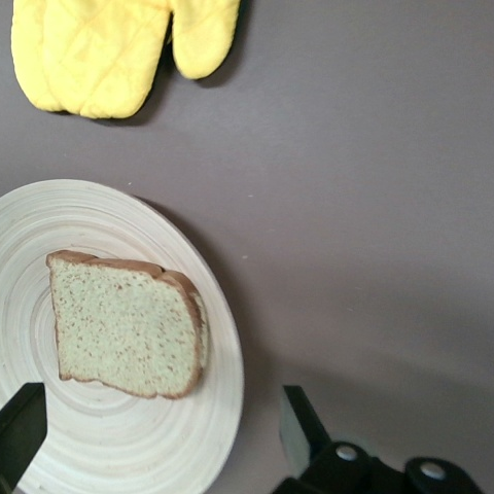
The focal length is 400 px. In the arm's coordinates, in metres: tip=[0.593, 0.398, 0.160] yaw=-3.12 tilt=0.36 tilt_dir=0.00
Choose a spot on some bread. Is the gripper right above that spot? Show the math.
Bread: at (132, 328)
Where the gripper would land: (249, 303)
Error right in the picture ~ -0.084 m
Error up in the picture ~ -0.018 m
Picture right, in the arm's axes = (cos(yaw), sin(yaw)) = (cos(-3.12), sin(-3.12)) = (-1.000, -0.022)
Picture up, in the arm's axes = (-sin(yaw), cos(yaw)) = (0.022, -1.000)
Move = error right * picture right + error up * picture up = -0.084 * (-1.000, -0.022) + (-0.018) * (0.022, -1.000) = (0.084, 0.020) m
Goal = tip + move = (0.593, 0.398) + (0.084, 0.020) = (0.677, 0.418) m
Distance to move = sqrt(0.084**2 + 0.020**2) = 0.086 m
Lined up (within 0.02 m)? 0.086 >= 0.02, so no
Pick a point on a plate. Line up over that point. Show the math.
Plate: at (113, 442)
Where the gripper would land: (249, 303)
Error right in the picture ~ -0.120 m
Error up in the picture ~ -0.133 m
Picture right, in the arm's axes = (cos(yaw), sin(yaw)) = (cos(-3.12), sin(-3.12)) = (-1.000, -0.022)
Picture up, in the arm's axes = (-sin(yaw), cos(yaw)) = (0.022, -1.000)
Move = error right * picture right + error up * picture up = -0.120 * (-1.000, -0.022) + (-0.133) * (0.022, -1.000) = (0.117, 0.136) m
Goal = tip + move = (0.593, 0.398) + (0.117, 0.136) = (0.710, 0.534) m
Distance to move = sqrt(0.117**2 + 0.136**2) = 0.179 m
Lined up already (within 0.02 m)? 0.179 >= 0.02, so no
